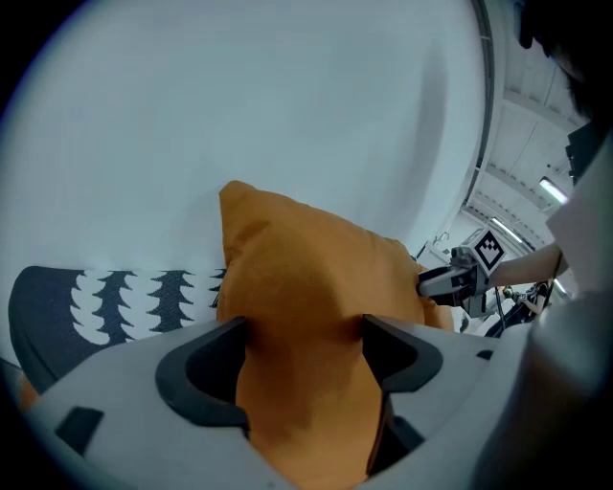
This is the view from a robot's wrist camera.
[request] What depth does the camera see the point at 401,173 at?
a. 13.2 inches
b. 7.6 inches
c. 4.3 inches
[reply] a.
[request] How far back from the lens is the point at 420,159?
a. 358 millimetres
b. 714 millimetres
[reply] a.
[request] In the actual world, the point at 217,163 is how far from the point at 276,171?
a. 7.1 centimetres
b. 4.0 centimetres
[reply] a.
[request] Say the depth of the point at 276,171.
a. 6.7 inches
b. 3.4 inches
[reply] a.
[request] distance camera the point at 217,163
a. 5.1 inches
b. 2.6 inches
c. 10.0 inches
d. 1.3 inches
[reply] a.
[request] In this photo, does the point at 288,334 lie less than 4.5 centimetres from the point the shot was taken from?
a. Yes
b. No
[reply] b.
